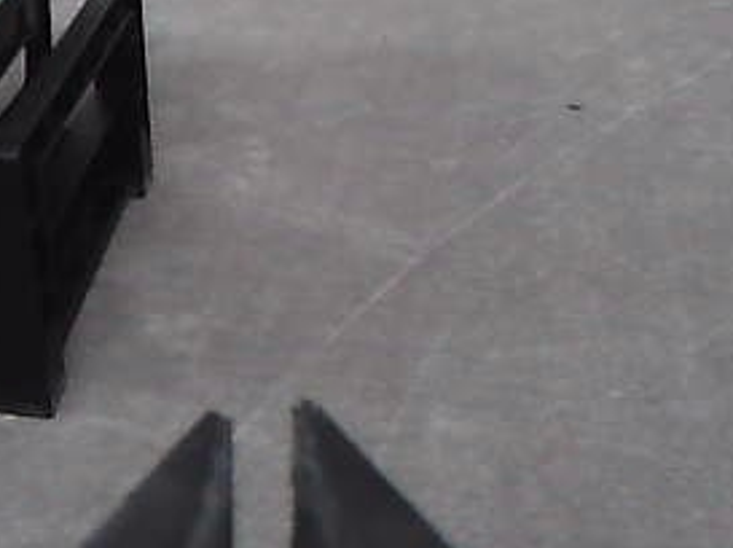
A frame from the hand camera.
> Depth of the spot at [484, 146] minus depth of the spot at [288, 296]?
0.08 m
> From where this photo was taken, how far away is the spot at [135, 186]?
0.39 m
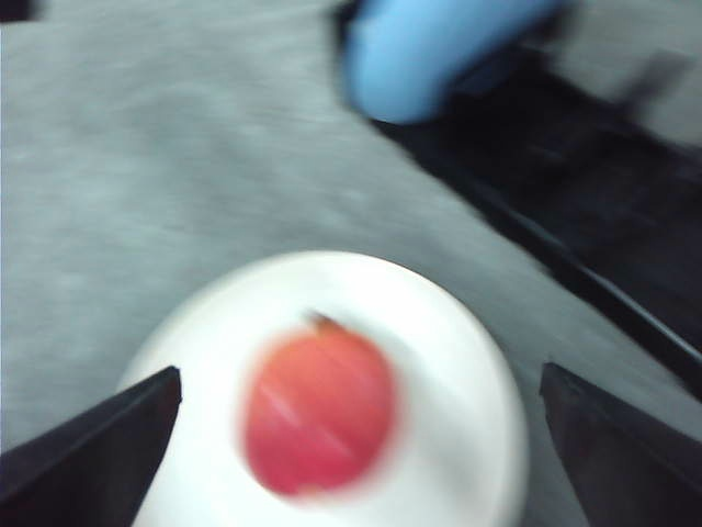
> Depth of the white plate at [455, 362] minus depth of the pomegranate at [318, 408]?
0.05 m
> From where this photo was taken, how far away is the spot at [97, 48]?
0.44 m
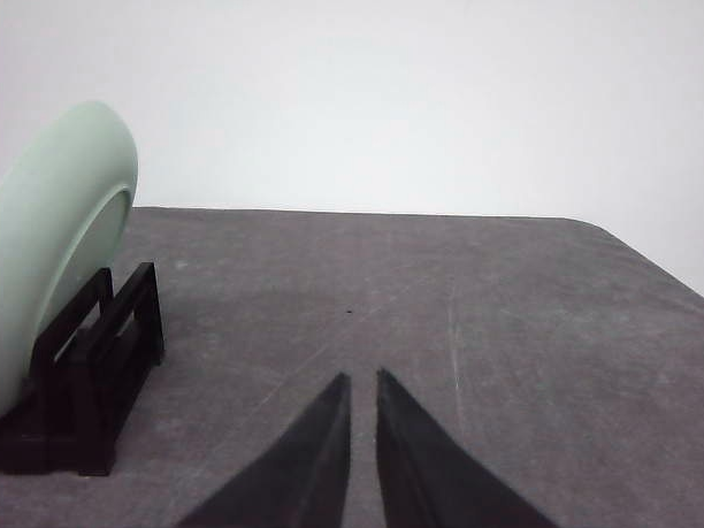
> Depth of the spot at [642, 69] minus depth of the green plate at [54, 232]?
0.44 m
> From where this photo was taken, how far away is the spot at [264, 414]?
0.34 m
